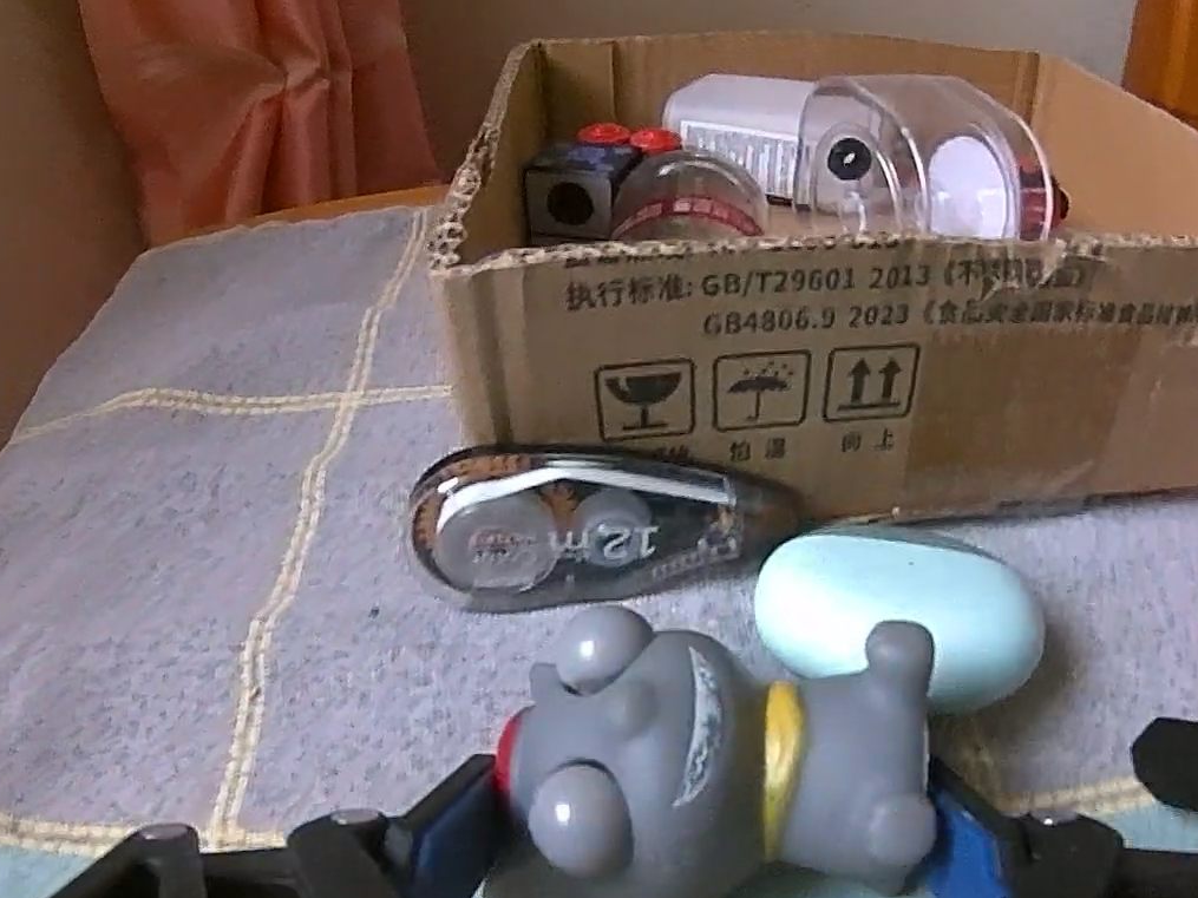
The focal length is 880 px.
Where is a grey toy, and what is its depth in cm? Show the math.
Pixel: (655, 775)
Edge pixels: (496, 772), (925, 796)
Span in pixels = √((925 - 496)² + (796 - 772)²) = 430 px
Physical span ≈ 6.2 cm
Distance from the camera = focal length × physical span / span in pixels = 880 × 6.2 / 430 = 12.7 cm
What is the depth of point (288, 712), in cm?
17.0
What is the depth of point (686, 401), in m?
0.177
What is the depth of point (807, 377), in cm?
17.7
